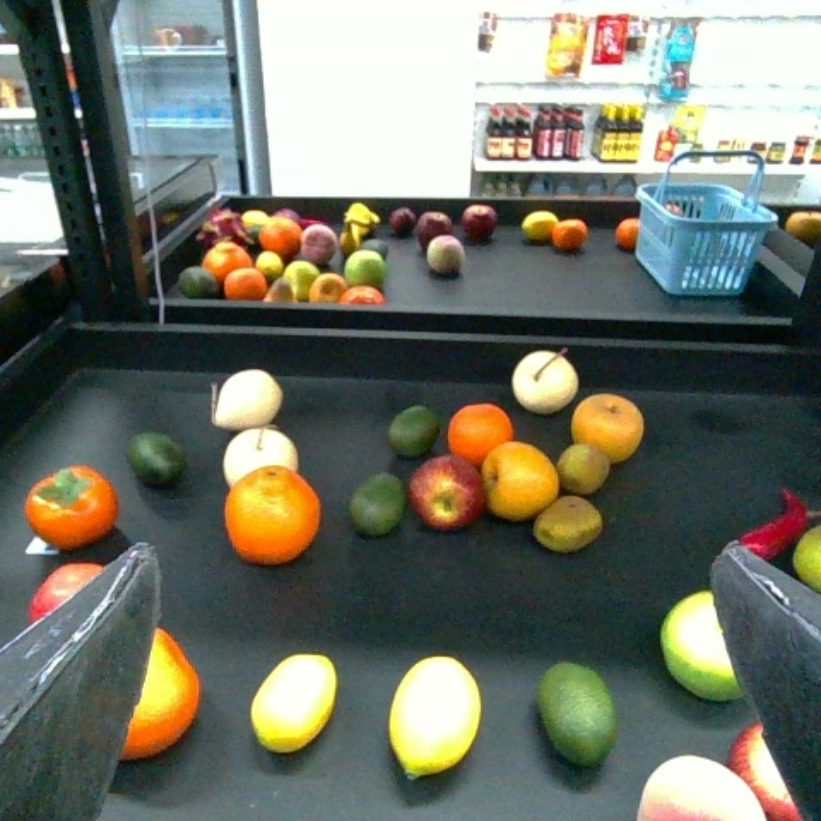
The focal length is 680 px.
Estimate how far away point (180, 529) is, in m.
0.747
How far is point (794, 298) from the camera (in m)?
1.203
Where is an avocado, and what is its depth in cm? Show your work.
Pixel: (577, 708)
Edges: (577, 664), (577, 767)
Span in the image = 767 - 664 = 103 px
Physical span ~ 7.4 cm
Depth = focal length * physical span / span in the image = 680 * 7.4 / 103 = 48.9 cm
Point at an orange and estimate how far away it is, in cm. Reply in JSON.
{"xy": [271, 513], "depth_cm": 66.0}
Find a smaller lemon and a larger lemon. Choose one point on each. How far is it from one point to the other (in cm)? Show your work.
Smaller lemon: pixel (291, 702), depth ~ 51.0 cm
Larger lemon: pixel (433, 712), depth ~ 49.4 cm
Gap in the image plane ~ 10.5 cm
Depth gap = 51.0 - 49.4 = 1.6 cm
Straight-line distance = sqrt(gap in the image plane**2 + depth gap**2) = sqrt(10.5**2 + 1.6**2) = 10.6 cm
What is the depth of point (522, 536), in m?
0.732
